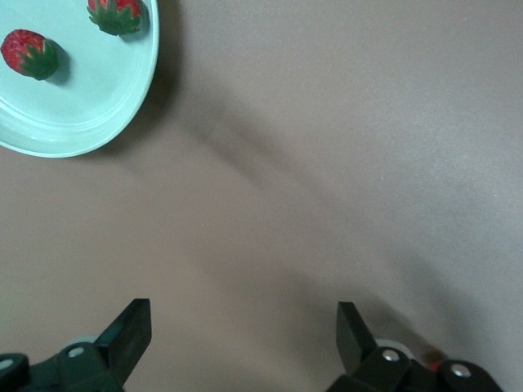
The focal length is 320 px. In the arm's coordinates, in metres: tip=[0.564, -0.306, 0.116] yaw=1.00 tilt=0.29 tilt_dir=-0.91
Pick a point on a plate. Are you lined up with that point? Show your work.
Plate: pixel (66, 114)
Going straight down, the gripper lands at: (265, 220)
Gap right in the image: about -0.160 m
Gap up in the image: about 0.093 m
Image right, in the arm's axes = (cos(yaw), sin(yaw)) = (cos(1.00), sin(1.00)) = (0.540, 0.841)
Image up, in the arm's axes = (-sin(yaw), cos(yaw)) = (-0.841, 0.540)
Move = gap right * image right + gap up * image up = -0.160 * (0.540, 0.841) + 0.093 * (-0.841, 0.540) = (-0.165, -0.084) m
New position = tip + move = (0.564, -0.306) + (-0.165, -0.084) = (0.399, -0.390) m
Length of the move = sqrt((-0.165)^2 + (-0.084)^2) = 0.185 m
Lined up (within 0.02 m)? 0.185 >= 0.02, so no
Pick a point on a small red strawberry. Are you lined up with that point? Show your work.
Small red strawberry: pixel (28, 52)
Going straight down, the gripper lands at: (265, 220)
Gap right in the image: about -0.158 m
Gap up in the image: about 0.137 m
Image right, in the arm's axes = (cos(yaw), sin(yaw)) = (cos(1.00), sin(1.00)) = (0.540, 0.841)
Image up, in the arm's axes = (-sin(yaw), cos(yaw)) = (-0.841, 0.540)
Move = gap right * image right + gap up * image up = -0.158 * (0.540, 0.841) + 0.137 * (-0.841, 0.540) = (-0.201, -0.059) m
New position = tip + move = (0.564, -0.306) + (-0.201, -0.059) = (0.363, -0.365) m
Length of the move = sqrt((-0.201)^2 + (-0.059)^2) = 0.209 m
Lined up (within 0.02 m)? 0.209 >= 0.02, so no
